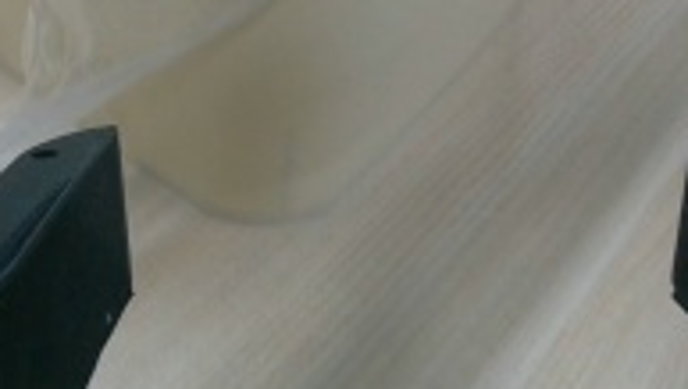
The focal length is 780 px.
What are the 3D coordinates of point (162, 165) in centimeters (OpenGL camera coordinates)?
(-4.2, 0.7, -18.1)

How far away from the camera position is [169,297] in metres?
0.171

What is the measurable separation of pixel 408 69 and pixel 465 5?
0.025 metres

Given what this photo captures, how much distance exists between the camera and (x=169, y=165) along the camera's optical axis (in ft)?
0.587

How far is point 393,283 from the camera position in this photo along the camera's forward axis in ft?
0.588

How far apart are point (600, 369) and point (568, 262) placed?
0.087ft

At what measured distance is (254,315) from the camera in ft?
0.562

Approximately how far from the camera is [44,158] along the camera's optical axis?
8.8 centimetres

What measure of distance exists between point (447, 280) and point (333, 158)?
0.038m

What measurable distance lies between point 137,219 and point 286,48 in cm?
6.9

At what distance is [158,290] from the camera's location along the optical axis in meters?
0.172

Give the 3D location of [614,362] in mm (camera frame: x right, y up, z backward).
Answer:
(60, -37, -175)

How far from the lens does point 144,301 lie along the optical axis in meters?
0.170

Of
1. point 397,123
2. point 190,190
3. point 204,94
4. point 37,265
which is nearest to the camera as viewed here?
point 37,265

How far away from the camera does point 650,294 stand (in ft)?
0.608

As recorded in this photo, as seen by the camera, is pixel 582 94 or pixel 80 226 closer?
pixel 80 226

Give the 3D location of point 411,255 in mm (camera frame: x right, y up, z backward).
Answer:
(16, -14, -184)

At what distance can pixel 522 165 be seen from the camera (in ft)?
0.666

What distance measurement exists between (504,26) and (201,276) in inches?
4.76

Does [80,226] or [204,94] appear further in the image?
[204,94]

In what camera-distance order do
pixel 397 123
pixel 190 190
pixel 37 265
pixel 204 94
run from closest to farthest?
pixel 37 265 → pixel 204 94 → pixel 190 190 → pixel 397 123

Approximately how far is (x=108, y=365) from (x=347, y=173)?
0.070 m

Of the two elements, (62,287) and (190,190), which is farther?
(190,190)
